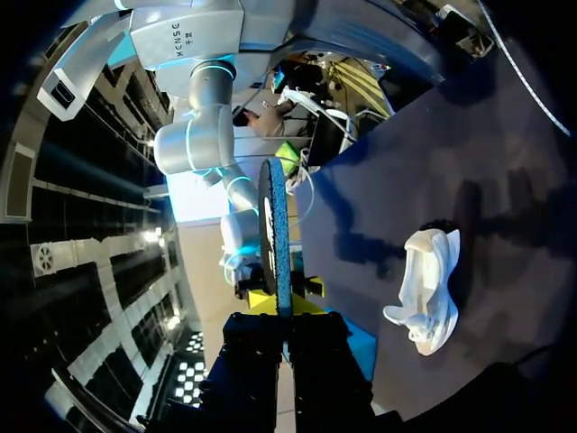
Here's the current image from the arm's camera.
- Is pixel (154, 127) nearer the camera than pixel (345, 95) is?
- No
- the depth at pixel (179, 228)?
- Roughly 2.11 metres
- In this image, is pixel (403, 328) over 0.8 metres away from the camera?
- No
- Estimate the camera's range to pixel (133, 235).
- Roughly 4.20 metres
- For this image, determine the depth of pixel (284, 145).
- Roughly 1.90 metres
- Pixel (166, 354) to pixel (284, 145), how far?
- Roughly 7.16 metres
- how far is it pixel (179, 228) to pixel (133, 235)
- Roughly 3.75 metres
